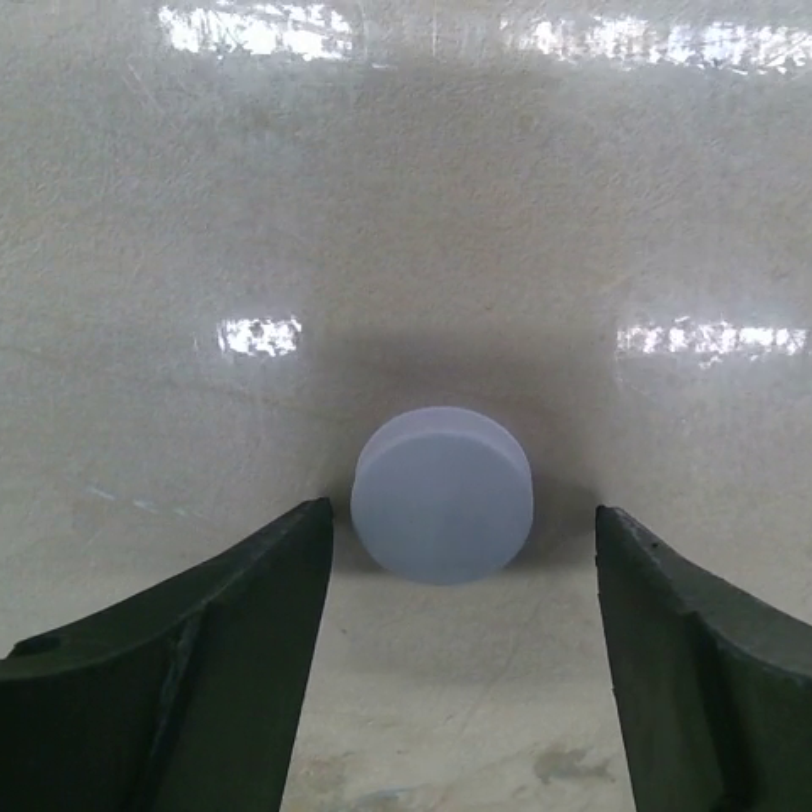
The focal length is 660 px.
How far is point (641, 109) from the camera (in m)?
0.121
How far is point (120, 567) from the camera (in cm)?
15.7
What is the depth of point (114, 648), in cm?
7.1
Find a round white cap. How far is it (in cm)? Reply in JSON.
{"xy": [444, 494], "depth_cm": 13.9}
